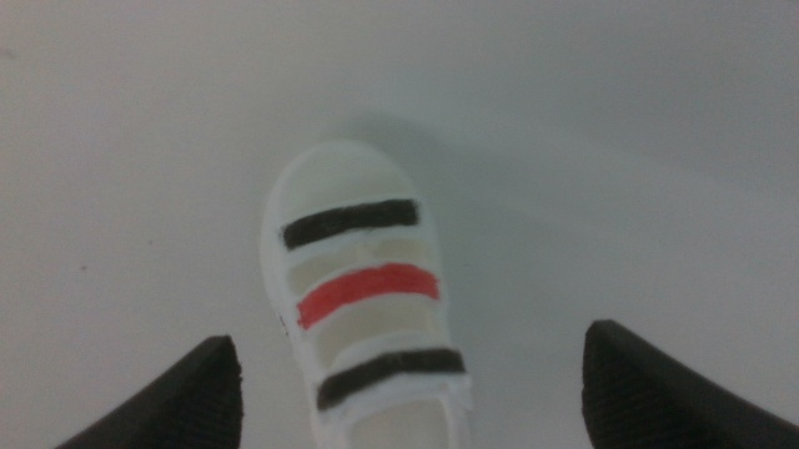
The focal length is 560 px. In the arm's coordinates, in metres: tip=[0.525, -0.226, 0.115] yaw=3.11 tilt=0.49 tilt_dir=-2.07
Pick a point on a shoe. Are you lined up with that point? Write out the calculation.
Shoe: at (362, 311)
Going straight down, the gripper lands at: (385, 349)
Error right in the image ≈ -0.005 m
Error up in the image ≈ 0.010 m
Image right, in the arm's axes = (cos(yaw), sin(yaw)) = (cos(3.11), sin(3.11)) = (-1.000, 0.032)
Image up, in the arm's axes = (-sin(yaw), cos(yaw)) = (-0.032, -1.000)
Move = error right · image right + error up · image up = -0.005 · (-1.000, 0.032) + 0.010 · (-0.032, -1.000) = (0.005, -0.010) m
Goal = tip + move = (0.525, -0.226) + (0.005, -0.010) = (0.530, -0.236) m
Length of the move = √(0.005² + (-0.010)²) = 0.011 m
Lined up (within 0.02 m)? 0.011 < 0.02, so yes
